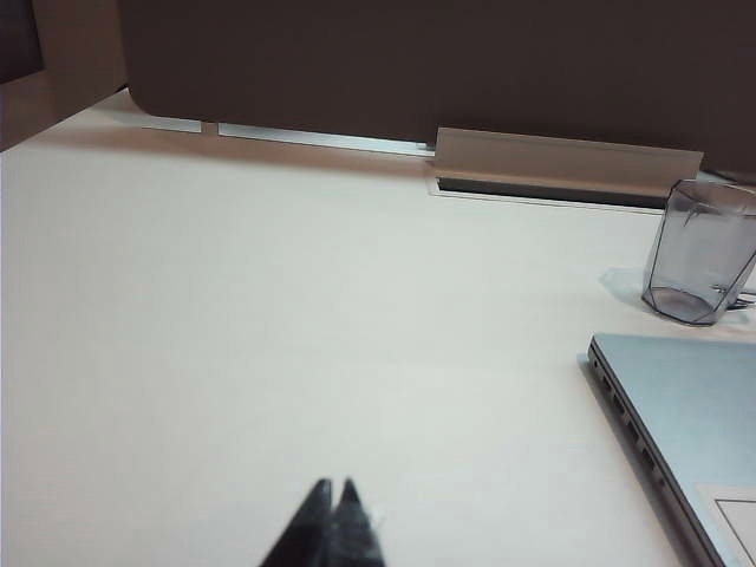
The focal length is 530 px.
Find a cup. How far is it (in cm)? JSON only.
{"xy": [702, 259], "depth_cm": 42.7}
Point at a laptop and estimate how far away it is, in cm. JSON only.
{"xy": [680, 396], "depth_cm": 33.5}
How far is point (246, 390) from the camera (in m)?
0.328
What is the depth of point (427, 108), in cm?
74.7
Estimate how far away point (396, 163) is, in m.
0.750
